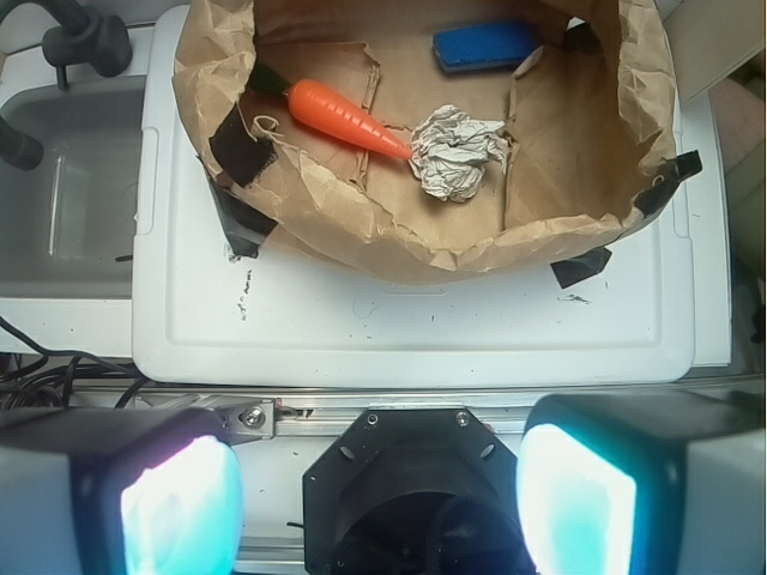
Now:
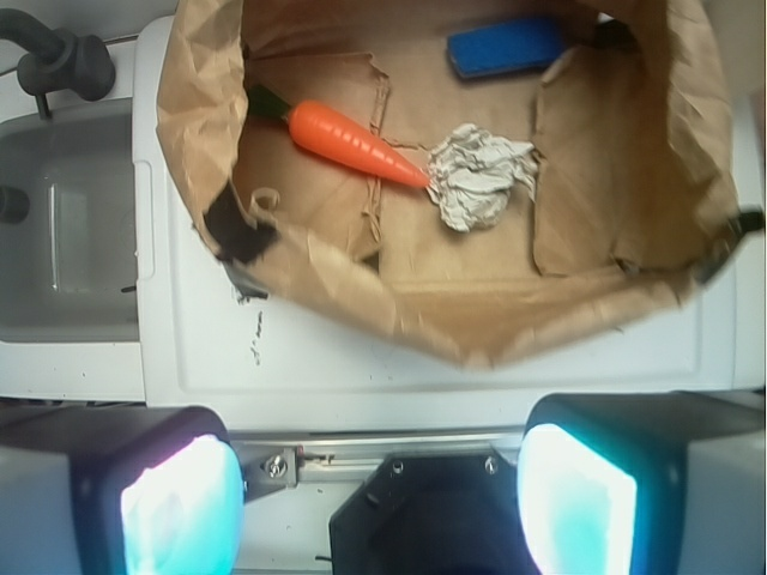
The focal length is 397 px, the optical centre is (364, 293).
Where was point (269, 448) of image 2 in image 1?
[248, 399]
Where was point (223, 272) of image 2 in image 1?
[218, 226]
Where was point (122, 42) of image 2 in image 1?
[141, 27]
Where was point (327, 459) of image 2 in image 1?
[305, 414]
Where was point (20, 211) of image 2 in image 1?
[32, 158]
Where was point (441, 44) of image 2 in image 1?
[428, 42]
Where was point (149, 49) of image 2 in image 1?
[166, 30]
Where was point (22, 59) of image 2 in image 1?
[47, 33]
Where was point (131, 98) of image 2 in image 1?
[145, 75]
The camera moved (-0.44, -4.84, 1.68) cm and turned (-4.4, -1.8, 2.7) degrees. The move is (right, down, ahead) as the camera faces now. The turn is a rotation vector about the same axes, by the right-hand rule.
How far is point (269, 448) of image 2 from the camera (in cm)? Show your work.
In image 1: (248, 399)
Lens distortion: small
Corrected for the turn = (248, 399) rotated by (4.4, 1.8, -2.7) degrees = (268, 371)
Disparity in y = 371 - 448 = -77 px
Pixels from centre = 371 - 293 = 78 px
Depth = (focal length * move down - pixels from centre * move ahead) / disparity = (397 * (-4.84) - 78 * 1.68) / (-77) = (-1921.48 - 131.04) / (-77) = -2052.52 / (-77) = 26.7 cm
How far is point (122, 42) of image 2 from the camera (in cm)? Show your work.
In image 1: (141, 27)
Lens distortion: too large to triangulate
Estimated depth ≈ 29.2 cm
